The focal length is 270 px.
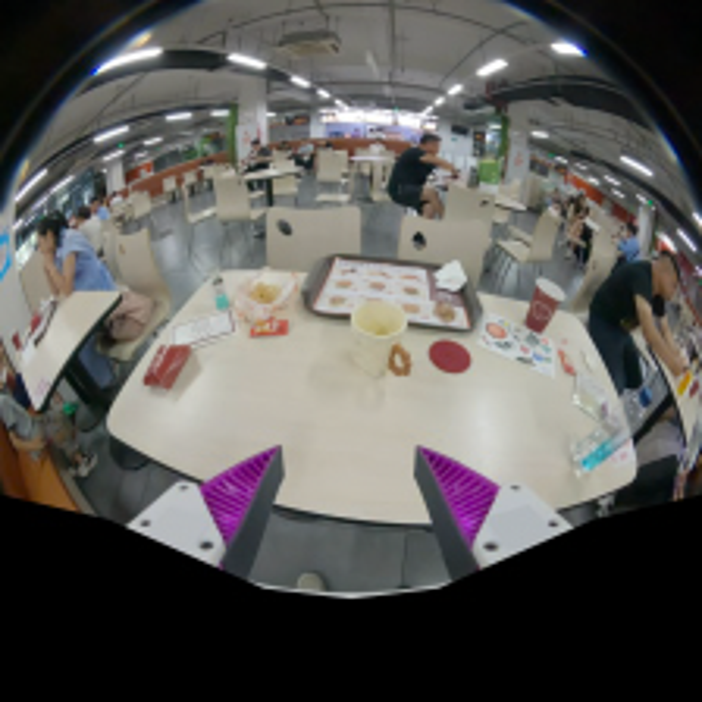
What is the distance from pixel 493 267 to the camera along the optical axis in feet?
8.42

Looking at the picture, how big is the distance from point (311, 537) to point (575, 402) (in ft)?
3.52

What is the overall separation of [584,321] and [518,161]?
601.1 cm

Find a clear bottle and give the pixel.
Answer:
(597, 443)

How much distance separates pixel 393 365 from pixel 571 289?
342.6 centimetres

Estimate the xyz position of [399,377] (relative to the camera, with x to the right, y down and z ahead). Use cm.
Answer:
(8.4, 5.0, 48.5)

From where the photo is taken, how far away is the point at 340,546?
92.0 cm

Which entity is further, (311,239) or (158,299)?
(158,299)

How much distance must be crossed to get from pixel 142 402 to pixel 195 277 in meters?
2.27

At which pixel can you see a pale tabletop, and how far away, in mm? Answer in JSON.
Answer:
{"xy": [314, 424], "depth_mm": 413}

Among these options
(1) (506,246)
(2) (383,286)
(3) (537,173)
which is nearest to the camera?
(2) (383,286)

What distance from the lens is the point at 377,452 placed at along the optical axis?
0.38 meters

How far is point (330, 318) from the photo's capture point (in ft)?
1.95

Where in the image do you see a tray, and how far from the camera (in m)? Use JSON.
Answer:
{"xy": [393, 293], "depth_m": 0.664}

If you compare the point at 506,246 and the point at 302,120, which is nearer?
the point at 506,246

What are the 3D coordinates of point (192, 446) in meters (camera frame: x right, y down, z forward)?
(-0.257, 0.156, 0.365)

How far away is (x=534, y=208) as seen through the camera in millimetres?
4993

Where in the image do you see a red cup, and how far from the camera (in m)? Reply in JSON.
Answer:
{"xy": [546, 305], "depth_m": 0.531}

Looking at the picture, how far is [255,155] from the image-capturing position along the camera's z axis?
3873mm

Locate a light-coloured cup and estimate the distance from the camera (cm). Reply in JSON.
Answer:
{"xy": [380, 327], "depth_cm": 49.1}

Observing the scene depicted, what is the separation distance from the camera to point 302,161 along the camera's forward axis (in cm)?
504.2

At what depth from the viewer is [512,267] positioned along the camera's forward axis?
8.594 ft
